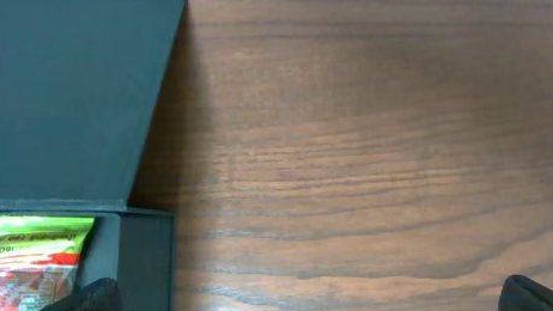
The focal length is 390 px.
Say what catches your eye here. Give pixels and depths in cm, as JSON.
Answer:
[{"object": "container wall", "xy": [147, 287], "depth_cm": 23.4}]

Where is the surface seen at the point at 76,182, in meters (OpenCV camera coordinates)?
(-0.104, 0.014, 0.209)

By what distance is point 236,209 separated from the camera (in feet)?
0.908

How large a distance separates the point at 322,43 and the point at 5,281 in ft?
0.872

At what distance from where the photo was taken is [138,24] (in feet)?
0.942

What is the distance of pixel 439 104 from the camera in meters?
0.278

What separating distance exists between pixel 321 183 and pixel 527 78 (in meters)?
0.174

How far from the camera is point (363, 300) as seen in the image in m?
0.260

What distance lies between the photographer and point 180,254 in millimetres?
274

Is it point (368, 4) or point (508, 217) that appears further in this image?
point (368, 4)

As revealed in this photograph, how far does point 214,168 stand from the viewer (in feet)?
0.927

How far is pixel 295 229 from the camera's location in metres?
0.271

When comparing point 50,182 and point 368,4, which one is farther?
point 368,4

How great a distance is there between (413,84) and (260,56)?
0.380 feet

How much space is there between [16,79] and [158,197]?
0.115 m

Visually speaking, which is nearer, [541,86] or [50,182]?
[50,182]

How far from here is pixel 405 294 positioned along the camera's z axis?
0.847 feet

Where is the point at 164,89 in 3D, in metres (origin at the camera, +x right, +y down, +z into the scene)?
(-0.082, -0.049, 0.295)
